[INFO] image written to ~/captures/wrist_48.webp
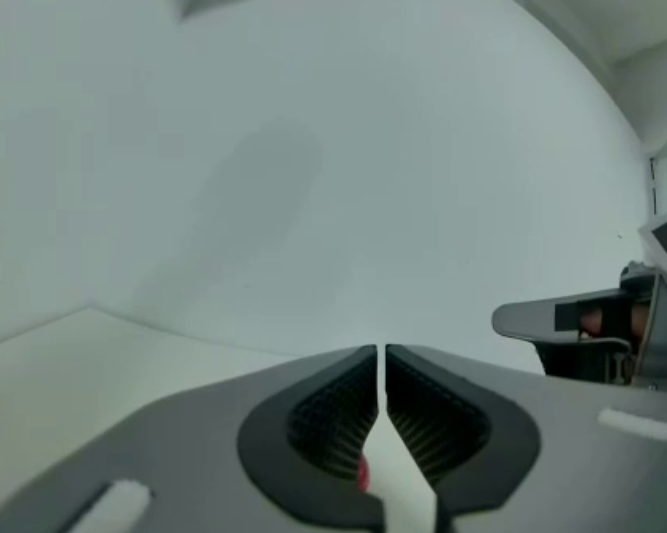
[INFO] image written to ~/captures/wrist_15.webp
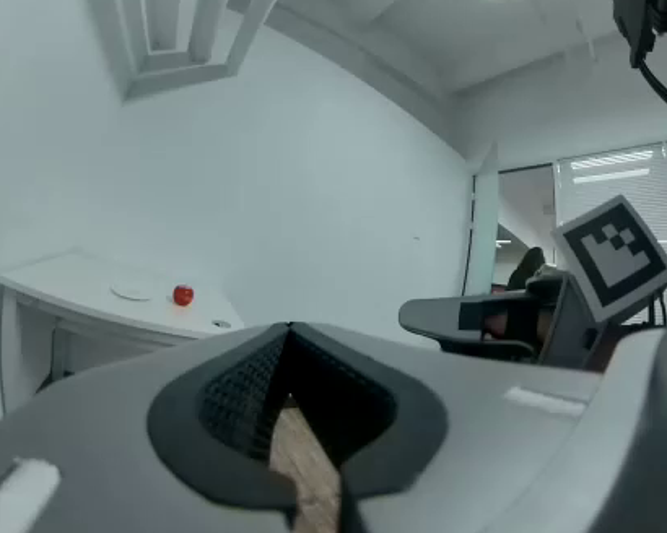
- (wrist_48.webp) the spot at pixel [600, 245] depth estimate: 77.1cm.
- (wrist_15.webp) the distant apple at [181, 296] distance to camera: 83.2cm.
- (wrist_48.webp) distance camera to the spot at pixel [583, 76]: 69.1cm.
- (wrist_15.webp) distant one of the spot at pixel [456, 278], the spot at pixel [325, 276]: The spot at pixel [456, 278].
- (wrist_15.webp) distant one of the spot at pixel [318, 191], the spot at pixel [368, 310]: The spot at pixel [368, 310].
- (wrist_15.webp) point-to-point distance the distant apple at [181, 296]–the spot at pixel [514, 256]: 406.4cm.
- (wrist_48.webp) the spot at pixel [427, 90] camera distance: 58.4cm.
